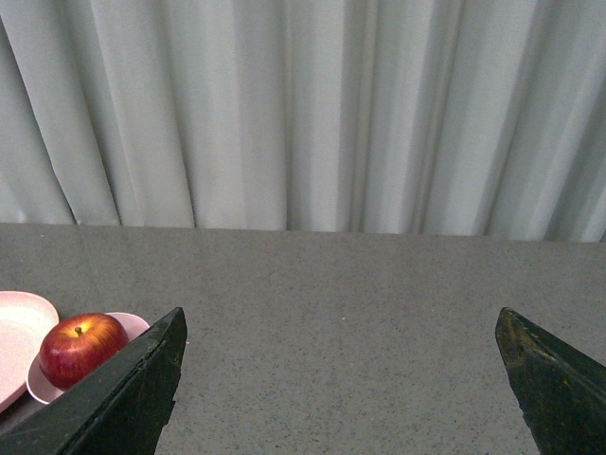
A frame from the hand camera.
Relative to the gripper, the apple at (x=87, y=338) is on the left.
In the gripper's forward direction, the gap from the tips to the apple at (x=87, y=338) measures 18.6 centimetres.
